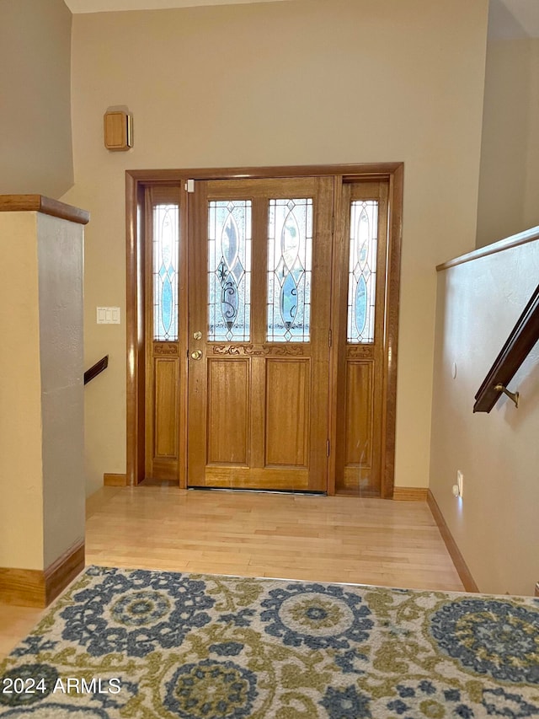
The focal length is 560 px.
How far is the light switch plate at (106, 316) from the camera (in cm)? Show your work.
Opposite edges: (96, 315), (120, 315)
Physical span ≈ 16.8 cm
Span in pixels = 120 − 96 = 24 px
Distance = focal length × physical span / span in pixels = 560 × 16.8 / 24 = 392.0 cm
